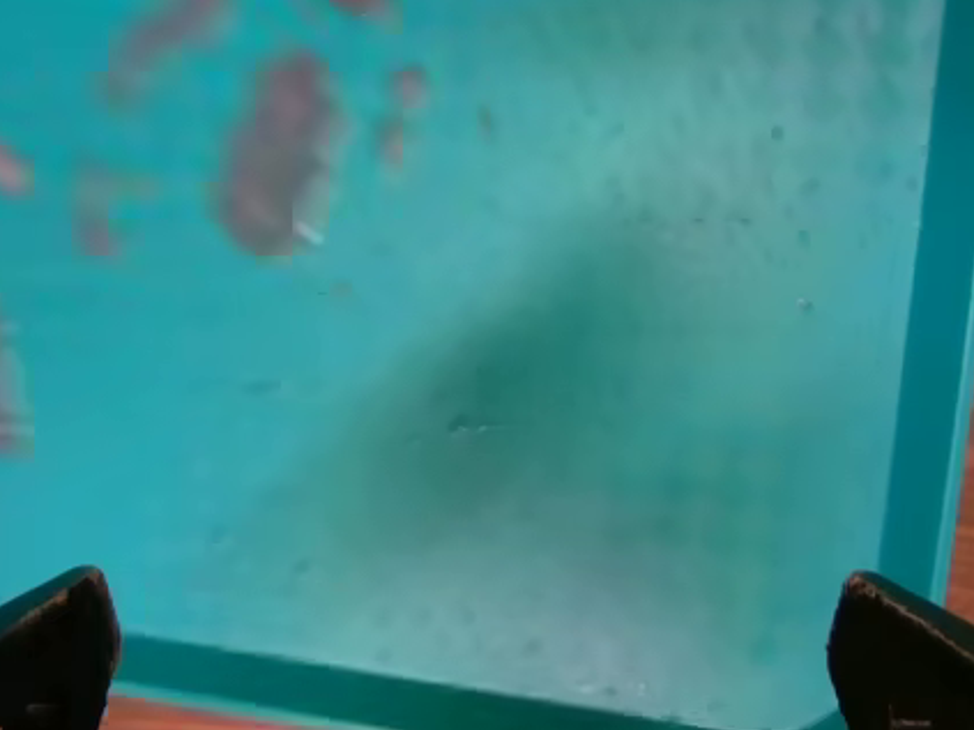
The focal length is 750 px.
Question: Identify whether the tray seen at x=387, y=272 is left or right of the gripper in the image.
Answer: Left

